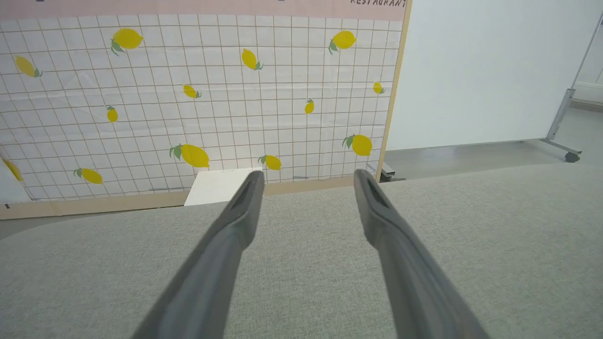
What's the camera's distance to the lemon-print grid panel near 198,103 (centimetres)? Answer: 68.6
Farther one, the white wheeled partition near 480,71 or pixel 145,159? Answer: white wheeled partition near 480,71
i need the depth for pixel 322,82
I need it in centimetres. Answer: 72.7
